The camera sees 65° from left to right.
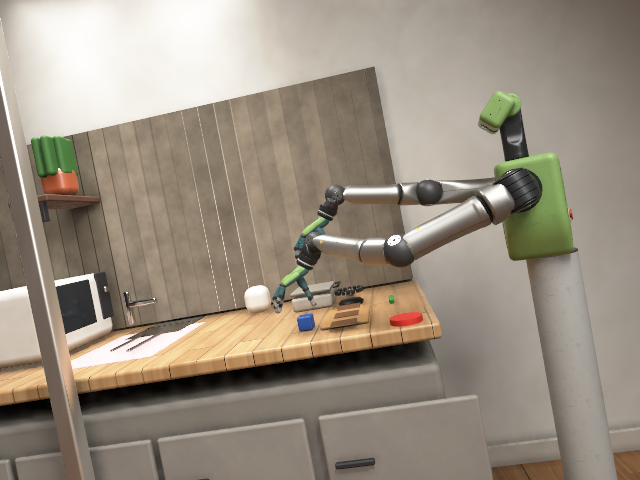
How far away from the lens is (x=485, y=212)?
1331 mm

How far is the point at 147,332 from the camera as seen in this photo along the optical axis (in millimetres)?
2256

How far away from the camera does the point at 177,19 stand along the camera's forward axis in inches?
95.02

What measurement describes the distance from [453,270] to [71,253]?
1850 millimetres

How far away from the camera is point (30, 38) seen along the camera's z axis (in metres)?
2.508

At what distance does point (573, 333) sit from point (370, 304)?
716 millimetres

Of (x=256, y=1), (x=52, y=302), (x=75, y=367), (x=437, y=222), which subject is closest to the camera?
(x=437, y=222)

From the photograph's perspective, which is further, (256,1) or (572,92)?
(256,1)

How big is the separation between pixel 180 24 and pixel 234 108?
20.17 inches

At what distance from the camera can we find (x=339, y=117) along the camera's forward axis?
2.277 m

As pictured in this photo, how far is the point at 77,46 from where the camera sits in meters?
2.481

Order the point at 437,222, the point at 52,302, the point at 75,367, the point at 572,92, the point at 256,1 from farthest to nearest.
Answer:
1. the point at 256,1
2. the point at 572,92
3. the point at 75,367
4. the point at 52,302
5. the point at 437,222

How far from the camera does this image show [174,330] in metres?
2.168

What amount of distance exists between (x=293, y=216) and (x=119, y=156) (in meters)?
0.896

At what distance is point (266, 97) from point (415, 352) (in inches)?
53.05

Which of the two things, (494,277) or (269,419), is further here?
(494,277)

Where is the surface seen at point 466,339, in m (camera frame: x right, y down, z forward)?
(0.682, 0.463, 2.331)

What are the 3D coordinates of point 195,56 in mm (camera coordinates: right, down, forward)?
(-599, -883, 2413)

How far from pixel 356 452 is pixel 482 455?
365mm

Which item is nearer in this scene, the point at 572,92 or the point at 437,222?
the point at 437,222

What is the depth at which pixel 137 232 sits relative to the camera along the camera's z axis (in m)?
2.422

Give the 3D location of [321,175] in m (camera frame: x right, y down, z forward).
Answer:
(0.007, -0.296, 2.301)

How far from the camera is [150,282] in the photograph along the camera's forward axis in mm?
2428
